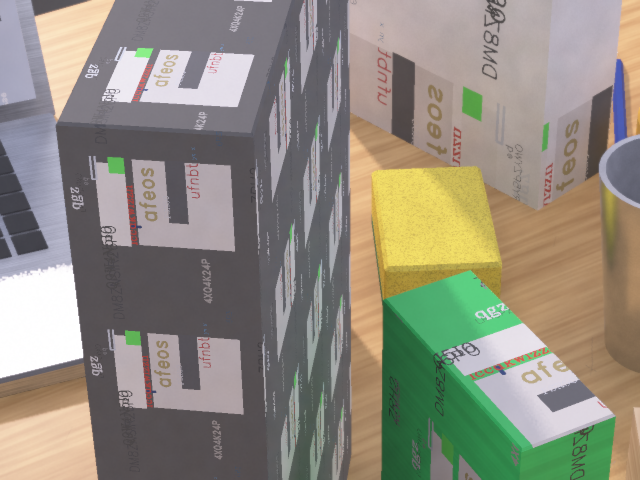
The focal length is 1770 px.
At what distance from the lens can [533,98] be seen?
911 mm

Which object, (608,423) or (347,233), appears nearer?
(608,423)

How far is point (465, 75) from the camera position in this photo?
3.091 ft

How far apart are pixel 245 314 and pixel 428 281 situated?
1.227 feet

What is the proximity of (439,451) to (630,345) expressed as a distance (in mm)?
248

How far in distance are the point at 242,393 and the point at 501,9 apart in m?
0.440

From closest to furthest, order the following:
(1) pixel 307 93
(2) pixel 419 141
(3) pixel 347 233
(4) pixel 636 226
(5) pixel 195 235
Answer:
(5) pixel 195 235
(1) pixel 307 93
(3) pixel 347 233
(4) pixel 636 226
(2) pixel 419 141

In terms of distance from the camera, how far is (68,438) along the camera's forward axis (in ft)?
2.643

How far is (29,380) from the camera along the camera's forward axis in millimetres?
827

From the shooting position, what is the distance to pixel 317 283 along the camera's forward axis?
0.619 m

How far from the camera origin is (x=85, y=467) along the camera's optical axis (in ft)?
2.591

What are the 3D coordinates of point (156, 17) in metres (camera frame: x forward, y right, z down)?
(0.506, -0.047, -0.064)

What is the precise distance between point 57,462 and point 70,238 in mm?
330

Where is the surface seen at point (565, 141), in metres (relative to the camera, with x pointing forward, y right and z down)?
(0.936, 0.130, -0.052)

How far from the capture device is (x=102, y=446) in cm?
52.7

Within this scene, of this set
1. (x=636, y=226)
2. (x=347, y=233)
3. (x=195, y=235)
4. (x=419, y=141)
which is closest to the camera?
(x=195, y=235)

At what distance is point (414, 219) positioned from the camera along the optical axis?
34.81 inches

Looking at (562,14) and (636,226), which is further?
(562,14)

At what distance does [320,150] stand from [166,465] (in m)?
0.131

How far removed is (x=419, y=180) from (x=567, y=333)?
115 millimetres

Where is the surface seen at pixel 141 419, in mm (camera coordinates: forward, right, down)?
(519, -52, 53)

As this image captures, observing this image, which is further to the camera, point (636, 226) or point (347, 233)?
point (636, 226)

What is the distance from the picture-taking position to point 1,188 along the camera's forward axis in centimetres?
94.8
